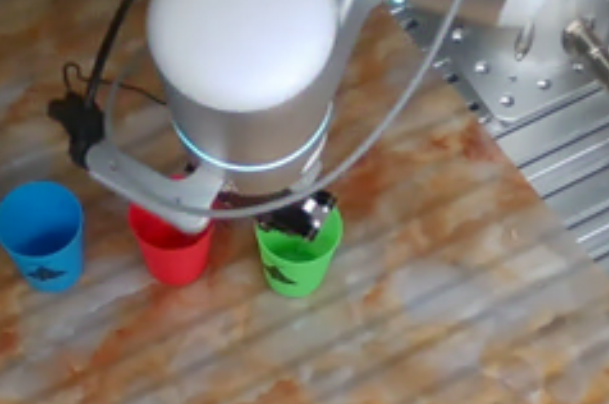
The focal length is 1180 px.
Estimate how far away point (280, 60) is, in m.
0.552
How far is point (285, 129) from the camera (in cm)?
62.8
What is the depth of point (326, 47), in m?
0.562
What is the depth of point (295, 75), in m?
0.559
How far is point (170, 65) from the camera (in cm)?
56.2
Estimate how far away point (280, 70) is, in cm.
55.3
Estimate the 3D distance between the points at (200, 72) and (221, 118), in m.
0.051
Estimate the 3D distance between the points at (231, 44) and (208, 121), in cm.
7.2
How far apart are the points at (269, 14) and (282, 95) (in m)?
0.042
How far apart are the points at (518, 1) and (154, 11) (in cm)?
20.6
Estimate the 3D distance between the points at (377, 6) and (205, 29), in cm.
12.6
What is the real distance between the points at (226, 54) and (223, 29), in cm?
1.2
